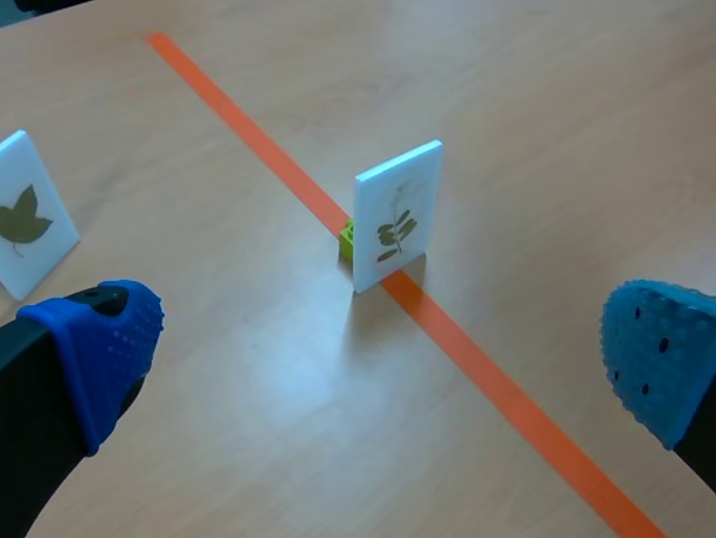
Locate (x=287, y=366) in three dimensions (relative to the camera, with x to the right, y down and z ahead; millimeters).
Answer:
(-43, 59, 336)

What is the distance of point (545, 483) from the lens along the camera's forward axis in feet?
0.994

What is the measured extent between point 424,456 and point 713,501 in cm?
15.6

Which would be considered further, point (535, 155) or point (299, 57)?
point (299, 57)

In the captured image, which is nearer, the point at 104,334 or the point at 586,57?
the point at 104,334

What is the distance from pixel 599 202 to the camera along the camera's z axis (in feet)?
1.390

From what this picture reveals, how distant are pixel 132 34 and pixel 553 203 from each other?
0.419m

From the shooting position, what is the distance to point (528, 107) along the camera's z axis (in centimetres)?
48.5

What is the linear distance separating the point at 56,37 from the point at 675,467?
611 millimetres

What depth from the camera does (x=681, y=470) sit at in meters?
0.309

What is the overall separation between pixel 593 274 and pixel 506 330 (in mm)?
80

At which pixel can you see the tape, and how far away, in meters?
(525, 419), 0.323 meters

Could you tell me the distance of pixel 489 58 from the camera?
20.57 inches

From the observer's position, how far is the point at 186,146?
444 millimetres

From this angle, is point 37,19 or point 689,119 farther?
point 37,19

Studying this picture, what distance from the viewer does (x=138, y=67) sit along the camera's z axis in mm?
502

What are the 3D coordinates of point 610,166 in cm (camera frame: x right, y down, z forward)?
(19.8, -8.0, 44.6)

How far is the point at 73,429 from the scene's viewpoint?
0.293 ft
